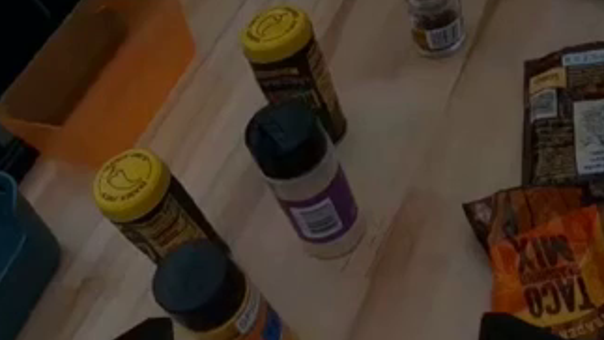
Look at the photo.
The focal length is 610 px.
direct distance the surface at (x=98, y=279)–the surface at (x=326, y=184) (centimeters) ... 22.6
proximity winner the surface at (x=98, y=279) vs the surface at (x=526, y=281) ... surface at (x=526, y=281)
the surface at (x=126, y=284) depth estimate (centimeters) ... 46.8
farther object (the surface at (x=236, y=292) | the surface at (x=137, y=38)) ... surface at (x=137, y=38)
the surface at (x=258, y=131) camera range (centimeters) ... 35.5
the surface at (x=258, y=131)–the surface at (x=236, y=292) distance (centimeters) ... 9.7
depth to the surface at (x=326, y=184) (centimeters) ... 37.2
